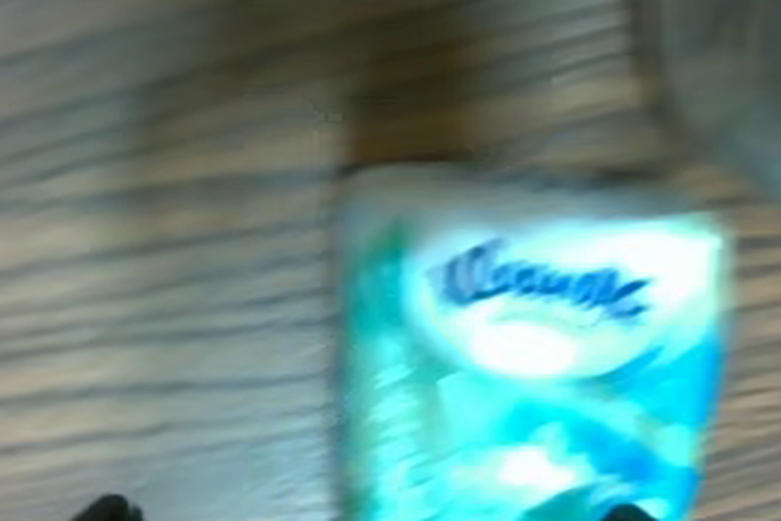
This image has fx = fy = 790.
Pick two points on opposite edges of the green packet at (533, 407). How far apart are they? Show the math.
Physical size ≈ 5.4 cm
Opposite edges: (343, 405), (710, 409)
Size in the image = √((710 − 343)² + (409 − 405)²) = 367 px
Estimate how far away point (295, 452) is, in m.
0.142
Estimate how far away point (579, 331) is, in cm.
10.7
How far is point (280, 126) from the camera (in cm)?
12.0
